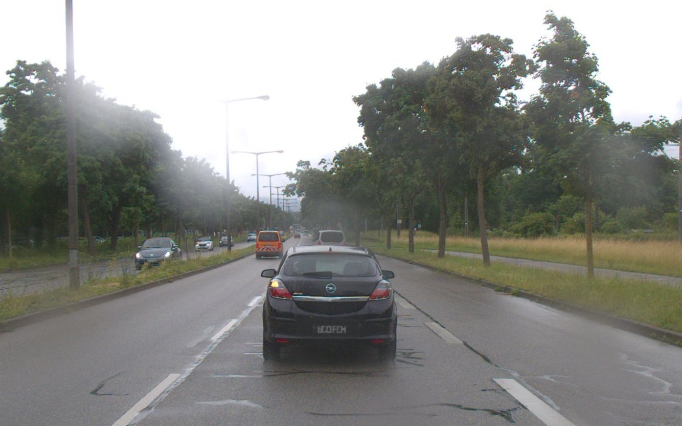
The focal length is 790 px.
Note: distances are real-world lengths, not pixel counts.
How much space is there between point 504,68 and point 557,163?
49.9 ft

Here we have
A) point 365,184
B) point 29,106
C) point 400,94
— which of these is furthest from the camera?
point 365,184

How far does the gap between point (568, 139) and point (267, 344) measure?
14.6 metres

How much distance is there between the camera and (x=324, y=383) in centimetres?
874

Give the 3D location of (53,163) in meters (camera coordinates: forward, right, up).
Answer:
(54.24, -19.59, 3.17)

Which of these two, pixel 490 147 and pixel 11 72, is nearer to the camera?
pixel 490 147

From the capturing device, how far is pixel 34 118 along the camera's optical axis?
195 ft

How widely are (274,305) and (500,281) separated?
57.8 feet

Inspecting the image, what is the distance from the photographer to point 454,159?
137 feet

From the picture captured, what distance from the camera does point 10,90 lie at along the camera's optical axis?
5953 centimetres

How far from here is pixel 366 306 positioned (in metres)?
8.94

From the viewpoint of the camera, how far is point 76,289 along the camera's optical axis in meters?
18.3

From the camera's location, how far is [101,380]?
341 inches

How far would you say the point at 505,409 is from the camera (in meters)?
7.21

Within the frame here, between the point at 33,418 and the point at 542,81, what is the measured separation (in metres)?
16.6

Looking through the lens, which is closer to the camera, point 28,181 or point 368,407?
point 368,407

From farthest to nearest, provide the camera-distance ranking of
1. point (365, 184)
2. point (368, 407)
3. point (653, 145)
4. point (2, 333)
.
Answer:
point (365, 184)
point (653, 145)
point (2, 333)
point (368, 407)

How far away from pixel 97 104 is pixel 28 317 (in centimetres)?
4805

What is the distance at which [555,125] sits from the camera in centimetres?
2037

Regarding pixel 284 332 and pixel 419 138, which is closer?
pixel 284 332

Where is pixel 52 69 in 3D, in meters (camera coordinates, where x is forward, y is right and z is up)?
(63.92, -23.08, 10.92)

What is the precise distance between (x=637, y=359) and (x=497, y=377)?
257cm

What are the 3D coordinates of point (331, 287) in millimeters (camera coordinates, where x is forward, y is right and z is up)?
(8866, -106, -806)
